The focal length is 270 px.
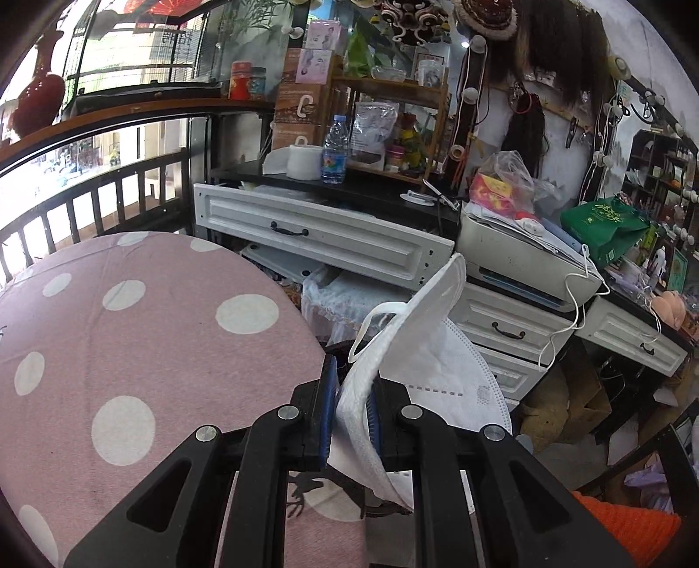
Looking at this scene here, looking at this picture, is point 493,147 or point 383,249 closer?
point 383,249

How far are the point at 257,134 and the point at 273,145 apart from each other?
272 millimetres

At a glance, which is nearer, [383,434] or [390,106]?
[383,434]

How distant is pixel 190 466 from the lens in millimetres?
52

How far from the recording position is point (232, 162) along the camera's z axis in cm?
118.1

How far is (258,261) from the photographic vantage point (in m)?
0.919

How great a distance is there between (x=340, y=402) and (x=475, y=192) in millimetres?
688

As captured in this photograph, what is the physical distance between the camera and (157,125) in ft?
2.966

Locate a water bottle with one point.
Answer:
(335, 151)

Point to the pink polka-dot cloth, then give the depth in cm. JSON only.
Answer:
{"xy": [131, 332], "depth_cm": 22.2}

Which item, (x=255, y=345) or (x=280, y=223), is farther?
(x=280, y=223)

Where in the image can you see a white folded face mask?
[428,350]

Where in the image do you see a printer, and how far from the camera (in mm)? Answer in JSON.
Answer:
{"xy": [524, 258], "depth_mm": 511}

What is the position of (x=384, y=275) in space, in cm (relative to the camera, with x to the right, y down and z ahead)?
(8.1, -4.1, 64.3)

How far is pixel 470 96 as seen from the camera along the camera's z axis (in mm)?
627

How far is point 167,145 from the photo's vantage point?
1.023m

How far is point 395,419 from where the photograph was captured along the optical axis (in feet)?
0.253

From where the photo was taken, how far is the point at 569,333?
1.889ft

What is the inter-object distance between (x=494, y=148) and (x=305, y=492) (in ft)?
3.424

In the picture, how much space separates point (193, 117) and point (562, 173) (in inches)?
63.88

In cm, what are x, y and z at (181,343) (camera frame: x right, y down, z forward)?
(-17.2, 5.1, 23.0)
